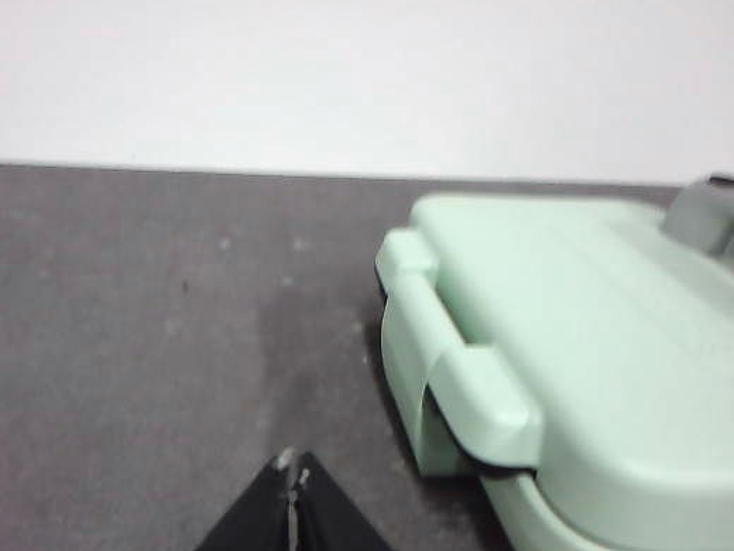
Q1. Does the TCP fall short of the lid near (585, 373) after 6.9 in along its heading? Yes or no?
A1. No

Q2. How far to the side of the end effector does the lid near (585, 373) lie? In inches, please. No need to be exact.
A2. Laterally, the lid near (585, 373) lies away from the gripper tips by 4 in right.

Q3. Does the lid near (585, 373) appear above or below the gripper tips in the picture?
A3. In the picture, the lid near (585, 373) is above the gripper tips.

